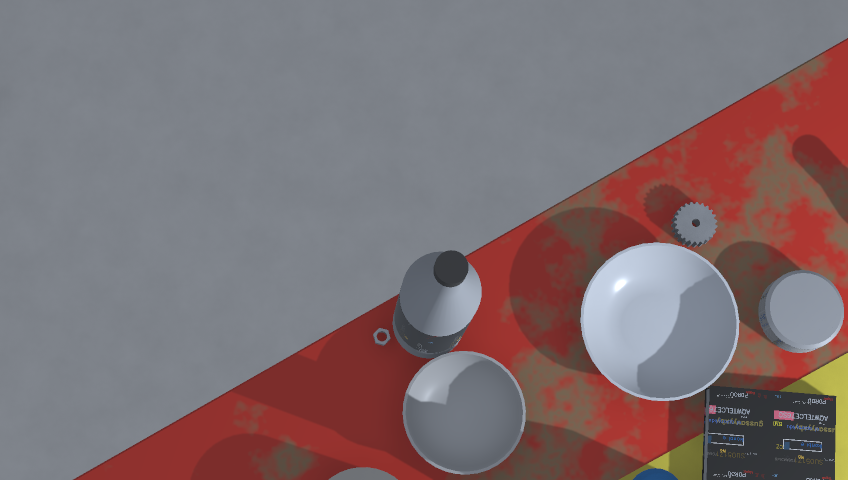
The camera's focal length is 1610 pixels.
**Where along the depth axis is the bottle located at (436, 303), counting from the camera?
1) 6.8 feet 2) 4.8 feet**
2) 4.8 feet

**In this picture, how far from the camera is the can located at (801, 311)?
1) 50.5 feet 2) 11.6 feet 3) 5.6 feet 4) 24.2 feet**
3) 5.6 feet

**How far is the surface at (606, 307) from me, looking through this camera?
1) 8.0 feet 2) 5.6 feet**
2) 5.6 feet

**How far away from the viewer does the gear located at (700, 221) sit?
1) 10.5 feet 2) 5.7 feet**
2) 5.7 feet

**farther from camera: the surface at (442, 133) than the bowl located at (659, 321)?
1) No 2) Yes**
2) Yes

